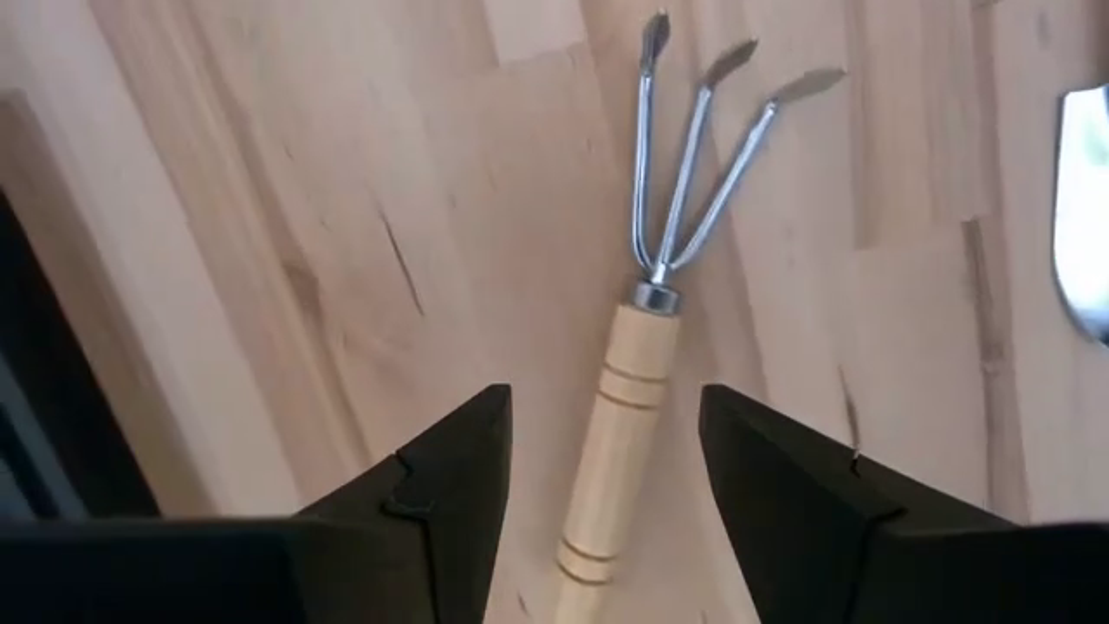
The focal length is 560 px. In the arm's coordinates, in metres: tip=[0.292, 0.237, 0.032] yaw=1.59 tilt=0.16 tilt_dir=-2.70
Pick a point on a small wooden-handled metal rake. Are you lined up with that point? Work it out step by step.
Small wooden-handled metal rake: pixel (645, 323)
Spot straight below the gripper: (608, 364)
Offset right in the image ≈ 0.009 m
Offset up in the image ≈ 0.012 m
Image right, in the arm's axes = (cos(yaw), sin(yaw)) = (cos(1.59), sin(1.59)) = (-0.019, 1.000)
Image up, in the arm's axes = (-sin(yaw), cos(yaw)) = (-1.000, -0.019)
Move = offset right * image right + offset up * image up = 0.009 * (-0.019, 1.000) + 0.012 * (-1.000, -0.019) = (-0.012, 0.009) m
Goal = tip + move = (0.292, 0.237) + (-0.012, 0.009) = (0.280, 0.246) m
Length of the move = sqrt((-0.012)^2 + 0.009^2) = 0.015 m
Lined up (within 0.02 m)? 0.015 < 0.02, so yes
